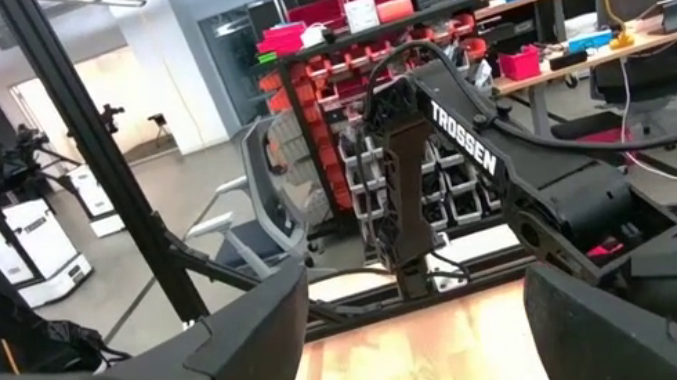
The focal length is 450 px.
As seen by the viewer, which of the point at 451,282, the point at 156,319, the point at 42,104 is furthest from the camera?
the point at 42,104

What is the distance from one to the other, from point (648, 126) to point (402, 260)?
2.800 meters

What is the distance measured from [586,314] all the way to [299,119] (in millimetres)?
2618

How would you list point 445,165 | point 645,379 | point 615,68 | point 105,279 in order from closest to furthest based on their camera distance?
point 645,379, point 445,165, point 615,68, point 105,279

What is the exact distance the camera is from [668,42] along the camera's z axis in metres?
1.995

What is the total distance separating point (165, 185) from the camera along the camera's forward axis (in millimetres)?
4897

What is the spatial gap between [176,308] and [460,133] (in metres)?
0.553

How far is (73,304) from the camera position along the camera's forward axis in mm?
3509

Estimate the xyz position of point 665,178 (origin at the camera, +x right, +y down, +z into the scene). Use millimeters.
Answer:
(1742, -60, 2249)

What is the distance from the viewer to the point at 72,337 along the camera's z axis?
75.4cm

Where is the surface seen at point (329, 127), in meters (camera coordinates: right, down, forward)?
(-0.044, -0.338, 2.481)

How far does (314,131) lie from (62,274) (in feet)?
8.329

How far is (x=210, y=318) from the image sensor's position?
76 millimetres

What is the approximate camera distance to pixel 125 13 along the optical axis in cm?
509.4

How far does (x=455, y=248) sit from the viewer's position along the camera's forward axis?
83.3 centimetres

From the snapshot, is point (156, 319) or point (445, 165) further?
point (156, 319)

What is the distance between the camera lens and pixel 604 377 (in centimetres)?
7.1

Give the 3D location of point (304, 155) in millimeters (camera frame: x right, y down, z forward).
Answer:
(-198, -206, 2744)

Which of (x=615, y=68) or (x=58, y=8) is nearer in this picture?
(x=615, y=68)

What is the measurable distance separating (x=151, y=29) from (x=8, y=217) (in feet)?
8.450

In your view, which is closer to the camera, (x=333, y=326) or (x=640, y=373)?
(x=640, y=373)

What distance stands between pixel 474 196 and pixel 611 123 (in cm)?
92.6

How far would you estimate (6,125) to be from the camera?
15.297 feet
